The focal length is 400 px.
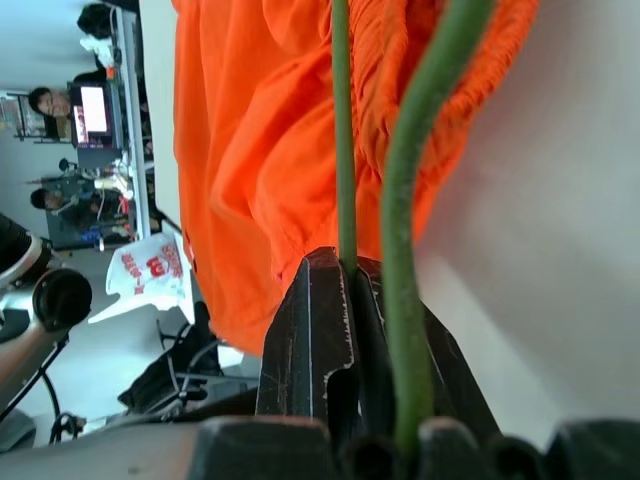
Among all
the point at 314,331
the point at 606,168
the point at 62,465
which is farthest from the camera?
the point at 62,465

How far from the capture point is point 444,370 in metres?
0.061

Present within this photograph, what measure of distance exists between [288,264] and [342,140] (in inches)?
2.41

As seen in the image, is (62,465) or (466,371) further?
(62,465)

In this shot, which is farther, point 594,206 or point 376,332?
point 594,206

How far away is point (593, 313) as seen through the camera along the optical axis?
0.355 feet

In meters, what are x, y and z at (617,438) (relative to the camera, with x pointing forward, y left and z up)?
(0.044, -0.034, -0.023)

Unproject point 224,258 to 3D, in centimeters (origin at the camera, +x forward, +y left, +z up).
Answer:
(23.8, 5.4, -1.2)

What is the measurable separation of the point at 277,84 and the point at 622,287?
0.436 ft

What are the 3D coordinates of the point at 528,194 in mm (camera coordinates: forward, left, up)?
(119, -65, 14)

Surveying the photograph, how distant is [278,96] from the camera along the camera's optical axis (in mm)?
154

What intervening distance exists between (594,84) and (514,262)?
53 millimetres

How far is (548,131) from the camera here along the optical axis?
11.4 cm

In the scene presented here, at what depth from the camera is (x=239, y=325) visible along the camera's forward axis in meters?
0.245

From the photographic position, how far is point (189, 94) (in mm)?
297

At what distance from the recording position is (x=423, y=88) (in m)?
0.073

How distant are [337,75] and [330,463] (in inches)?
2.83

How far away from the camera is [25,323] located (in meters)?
0.368

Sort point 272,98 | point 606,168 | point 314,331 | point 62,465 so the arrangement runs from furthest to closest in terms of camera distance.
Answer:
point 62,465 > point 272,98 > point 606,168 > point 314,331

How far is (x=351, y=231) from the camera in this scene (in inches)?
3.34

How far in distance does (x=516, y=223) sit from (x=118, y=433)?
314mm

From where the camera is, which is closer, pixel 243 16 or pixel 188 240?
pixel 243 16
